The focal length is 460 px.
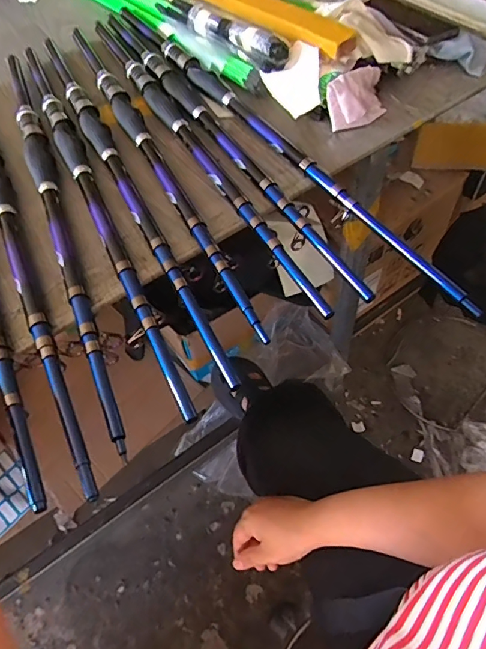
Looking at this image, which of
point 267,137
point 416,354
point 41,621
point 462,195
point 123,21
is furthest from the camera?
point 416,354

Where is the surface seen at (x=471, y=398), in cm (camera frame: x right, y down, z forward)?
(59.4, 19.2, 117.5)

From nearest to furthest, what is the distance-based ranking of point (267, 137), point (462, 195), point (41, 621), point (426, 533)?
point (426, 533), point (267, 137), point (41, 621), point (462, 195)

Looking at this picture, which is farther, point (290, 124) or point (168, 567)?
point (168, 567)

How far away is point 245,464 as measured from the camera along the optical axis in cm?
62.0

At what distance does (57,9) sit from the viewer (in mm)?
847

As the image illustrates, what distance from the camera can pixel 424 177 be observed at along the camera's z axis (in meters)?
1.06

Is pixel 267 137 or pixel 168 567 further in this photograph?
pixel 168 567

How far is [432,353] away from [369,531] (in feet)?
3.11

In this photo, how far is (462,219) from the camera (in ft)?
2.88

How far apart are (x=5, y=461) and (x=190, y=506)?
440mm

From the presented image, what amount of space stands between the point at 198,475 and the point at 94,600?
343 millimetres

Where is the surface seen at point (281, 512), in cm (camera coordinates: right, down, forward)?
(4.1, 20.2, 49.2)

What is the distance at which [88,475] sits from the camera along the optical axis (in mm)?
351

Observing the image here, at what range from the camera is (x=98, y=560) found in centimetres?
106.5

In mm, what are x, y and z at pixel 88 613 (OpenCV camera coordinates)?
(-338, 632, 1007)

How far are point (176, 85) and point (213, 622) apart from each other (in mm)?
1022

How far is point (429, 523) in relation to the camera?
0.42m

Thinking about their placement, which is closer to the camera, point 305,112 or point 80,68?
point 305,112

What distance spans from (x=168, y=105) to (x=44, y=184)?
0.20 m

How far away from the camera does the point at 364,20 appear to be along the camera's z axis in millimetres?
610

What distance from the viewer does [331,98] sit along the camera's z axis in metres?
0.55

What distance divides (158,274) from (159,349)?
3.76 inches
